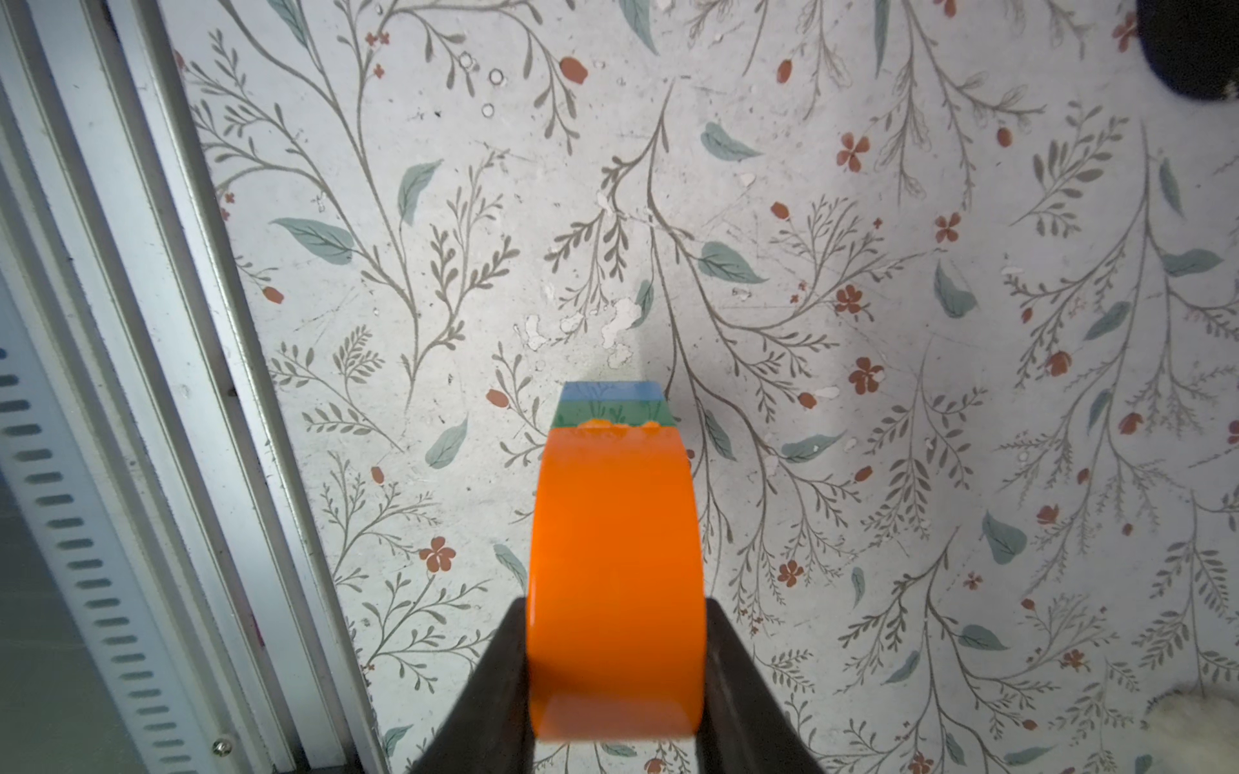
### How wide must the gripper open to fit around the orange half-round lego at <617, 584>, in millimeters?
31 millimeters

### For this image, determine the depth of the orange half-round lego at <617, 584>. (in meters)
0.077 meters

